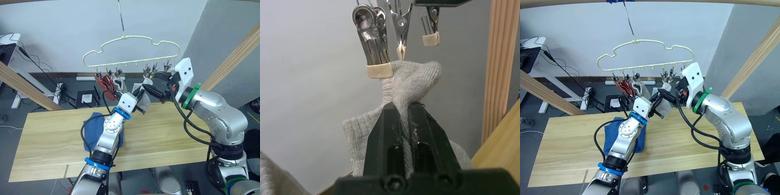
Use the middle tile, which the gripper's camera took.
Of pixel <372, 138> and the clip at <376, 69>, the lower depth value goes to pixel <372, 138>.
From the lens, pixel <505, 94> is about 0.323 m away.
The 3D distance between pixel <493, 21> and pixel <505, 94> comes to 0.143 m.
